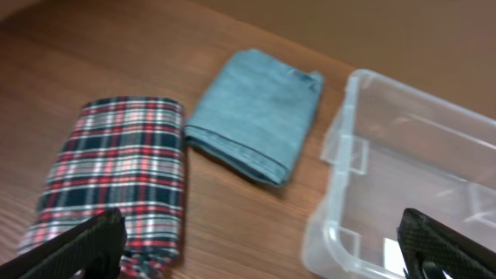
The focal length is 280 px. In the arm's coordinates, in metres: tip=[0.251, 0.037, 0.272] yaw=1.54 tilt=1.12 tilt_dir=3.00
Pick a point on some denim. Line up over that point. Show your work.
Denim: pixel (249, 122)
Spot straight below the gripper: below the picture
Error right in the picture ≈ 0.029 m
Error up in the picture ≈ 0.224 m
Picture right, in the arm's axes = (cos(yaw), sin(yaw)) = (cos(1.54), sin(1.54)) = (0.031, 1.000)
Picture up, in the arm's axes = (-sin(yaw), cos(yaw)) = (-1.000, 0.031)
Move = error right × picture right + error up × picture up = 0.029 × (0.031, 1.000) + 0.224 × (-1.000, 0.031) = (-0.223, 0.036) m
New position = tip + move = (0.251, 0.037) + (-0.223, 0.036) = (0.028, 0.073) m
Distance to move = √((-0.223)² + 0.036²) = 0.226 m
Already lined up (within 0.02 m)? 0.226 ≥ 0.02, so no
